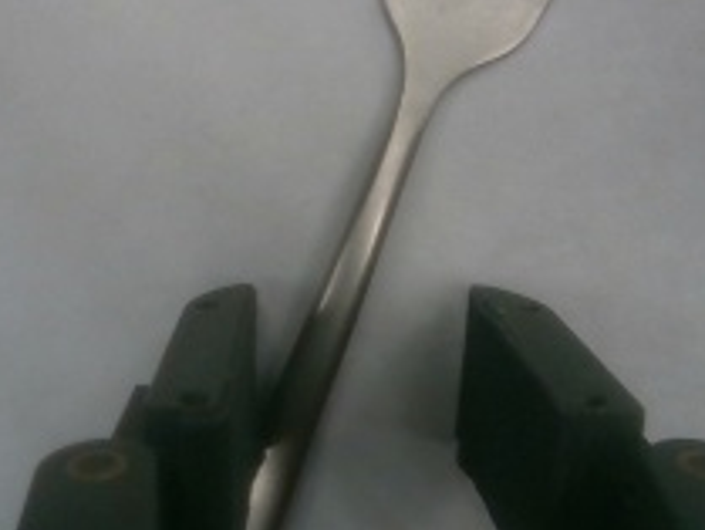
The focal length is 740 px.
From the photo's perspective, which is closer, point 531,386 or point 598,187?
point 531,386

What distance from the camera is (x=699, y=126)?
0.353ft

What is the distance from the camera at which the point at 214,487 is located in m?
0.066

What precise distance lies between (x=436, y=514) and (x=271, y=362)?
3.5 cm

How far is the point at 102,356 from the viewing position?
0.353 feet

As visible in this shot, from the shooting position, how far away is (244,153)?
10.5 centimetres

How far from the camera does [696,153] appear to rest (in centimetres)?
10.8

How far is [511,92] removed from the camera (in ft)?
0.347

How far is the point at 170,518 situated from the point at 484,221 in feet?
0.204

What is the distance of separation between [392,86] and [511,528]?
0.198 ft

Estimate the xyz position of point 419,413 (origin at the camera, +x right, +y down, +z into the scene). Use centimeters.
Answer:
(1.0, 2.2, 11.1)

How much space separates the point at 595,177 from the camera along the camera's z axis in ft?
0.354

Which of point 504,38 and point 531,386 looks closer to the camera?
point 531,386

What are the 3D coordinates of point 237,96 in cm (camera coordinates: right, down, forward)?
(-1.6, -2.4, 10.4)

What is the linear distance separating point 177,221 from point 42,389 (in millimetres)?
33

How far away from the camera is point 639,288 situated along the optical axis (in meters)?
0.110
